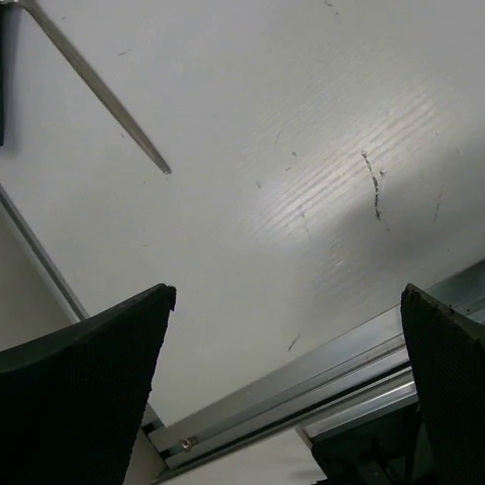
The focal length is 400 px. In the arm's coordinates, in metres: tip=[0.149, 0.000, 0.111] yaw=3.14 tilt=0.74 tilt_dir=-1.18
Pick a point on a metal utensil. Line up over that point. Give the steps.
Metal utensil: at (87, 73)
Spot straight below the gripper: (346, 240)
Error right in the image ≈ -0.187 m
Error up in the image ≈ 0.109 m
Image right, in the arm's axes = (cos(yaw), sin(yaw)) = (cos(3.14), sin(3.14)) = (-1.000, 0.002)
Image up, in the arm's axes = (-sin(yaw), cos(yaw)) = (-0.002, -1.000)
Move = error right × image right + error up × image up = -0.187 × (-1.000, 0.002) + 0.109 × (-0.002, -1.000) = (0.187, -0.109) m
Goal = tip + move = (0.149, 0.000) + (0.187, -0.109) = (0.336, -0.109) m
Length of the move = √(0.187² + (-0.109)²) = 0.216 m
Lined up before moving (within 0.02 m)? 0.216 ≥ 0.02, so no
